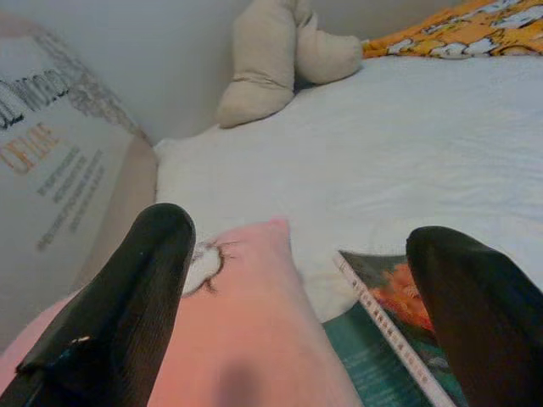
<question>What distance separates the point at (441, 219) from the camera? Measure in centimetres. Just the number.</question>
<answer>40</answer>
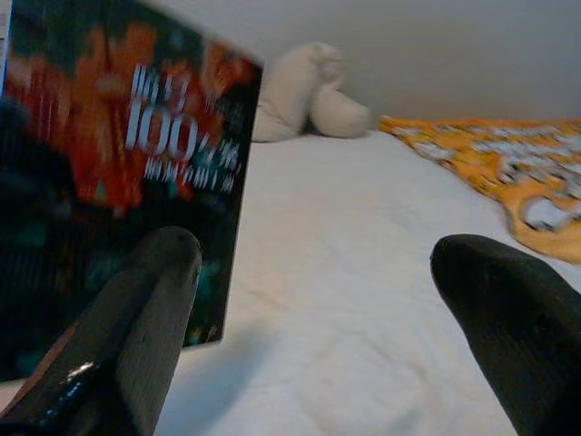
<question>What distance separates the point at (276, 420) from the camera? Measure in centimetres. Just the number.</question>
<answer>30</answer>
